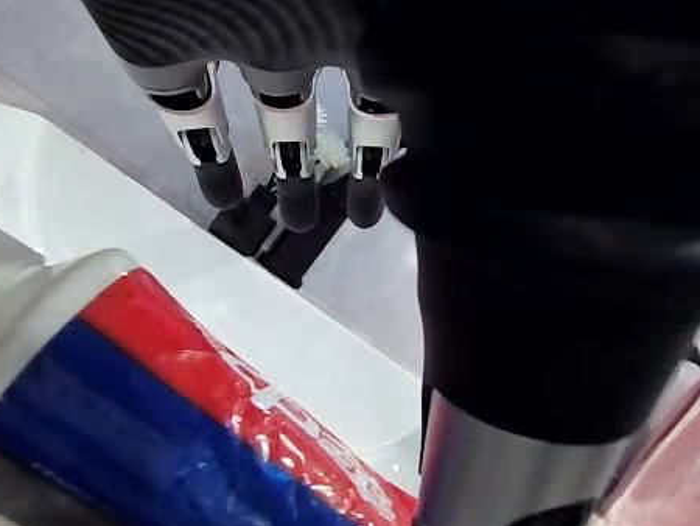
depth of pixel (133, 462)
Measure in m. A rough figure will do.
0.10 meters
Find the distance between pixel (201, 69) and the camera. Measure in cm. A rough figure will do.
13 centimeters
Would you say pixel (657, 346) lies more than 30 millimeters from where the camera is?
Yes
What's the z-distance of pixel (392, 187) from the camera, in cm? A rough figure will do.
6 centimeters
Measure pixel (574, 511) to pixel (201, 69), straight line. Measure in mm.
132 millimeters
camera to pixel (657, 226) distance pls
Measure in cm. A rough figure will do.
5 centimeters
